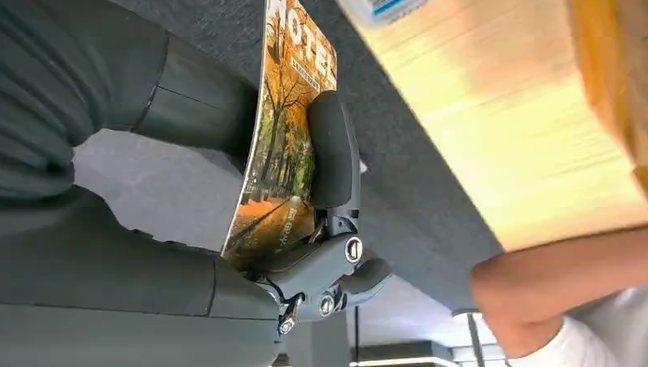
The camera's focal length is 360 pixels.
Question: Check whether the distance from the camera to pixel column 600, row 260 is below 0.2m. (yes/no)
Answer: No.

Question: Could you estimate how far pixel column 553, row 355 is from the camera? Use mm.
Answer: 479mm.

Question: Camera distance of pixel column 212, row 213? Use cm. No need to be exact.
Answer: 199cm.

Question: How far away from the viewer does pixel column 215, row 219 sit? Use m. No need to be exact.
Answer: 2.06m.

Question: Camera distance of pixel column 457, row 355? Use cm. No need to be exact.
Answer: 532cm.

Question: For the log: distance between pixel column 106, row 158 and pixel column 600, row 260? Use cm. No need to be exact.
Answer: 175cm.

